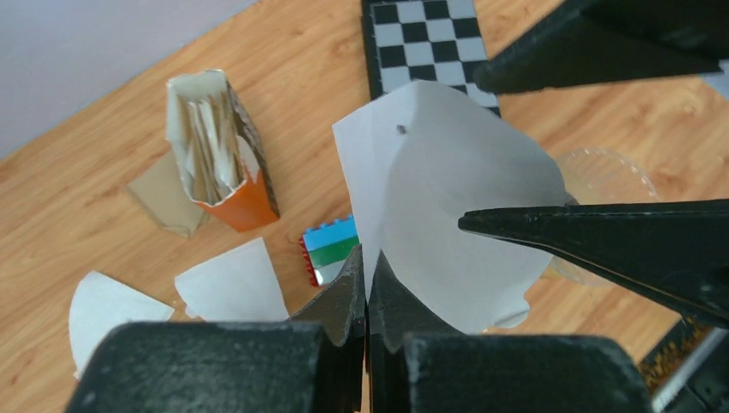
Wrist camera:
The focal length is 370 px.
Estimate the camera's range to the spot at pixel (333, 213). Round it.
0.47 meters.

Would the spot at pixel (404, 292) be farther from the viewpoint than the spot at pixel (604, 118)? (yes/no)
no

If you measured from the camera, how much farther would the spot at pixel (678, 42) be than the spot at pixel (446, 379)? Round it.
by 0.07 meters

